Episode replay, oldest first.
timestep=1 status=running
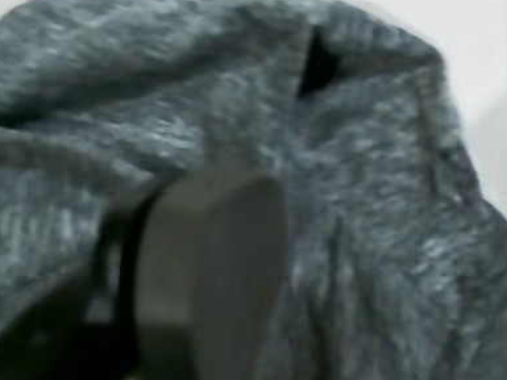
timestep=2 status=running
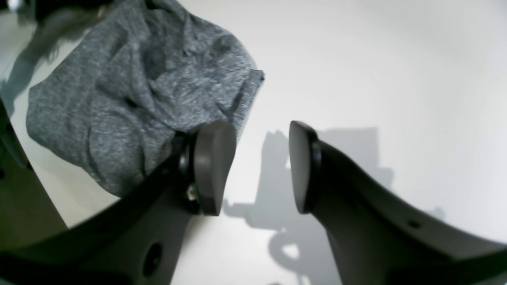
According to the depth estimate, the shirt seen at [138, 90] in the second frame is 7.9 in from the camera.
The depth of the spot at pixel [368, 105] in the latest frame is 8.8 in.
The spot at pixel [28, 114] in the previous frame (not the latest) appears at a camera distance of 7.5 in.
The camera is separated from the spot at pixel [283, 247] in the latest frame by 8.1 in.
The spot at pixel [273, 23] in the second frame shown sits 10.5 in from the camera.
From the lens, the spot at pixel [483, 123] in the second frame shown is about 7.9 in away.
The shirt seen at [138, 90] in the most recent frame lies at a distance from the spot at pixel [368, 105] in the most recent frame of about 8.9 in.
